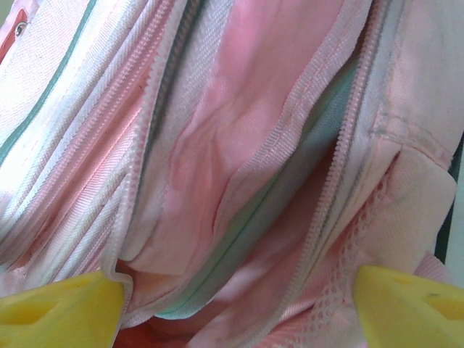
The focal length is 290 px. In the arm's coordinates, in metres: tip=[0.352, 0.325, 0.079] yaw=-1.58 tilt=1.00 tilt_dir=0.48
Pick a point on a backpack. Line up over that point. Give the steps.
Backpack: at (239, 87)
Going straight down, the gripper lands at: (266, 283)
Error right in the image ~ 0.014 m (measured parallel to the ground, though from here the point appears left of the landing spot)
Error up in the image ~ 0.059 m
Image right, in the arm's axes = (cos(yaw), sin(yaw)) = (cos(-1.58), sin(-1.58)) = (-0.009, -1.000)
Image up, in the arm's axes = (-sin(yaw), cos(yaw)) = (1.000, -0.009)
Move = error right * image right + error up * image up = 0.014 * (-0.009, -1.000) + 0.059 * (1.000, -0.009) = (0.059, -0.015) m
New position = tip + move = (0.352, 0.325) + (0.059, -0.015) = (0.411, 0.310) m
Distance to move = sqrt(0.059**2 + (-0.015)**2) = 0.061 m
Already lined up (within 0.02 m)? 0.061 >= 0.02, so no
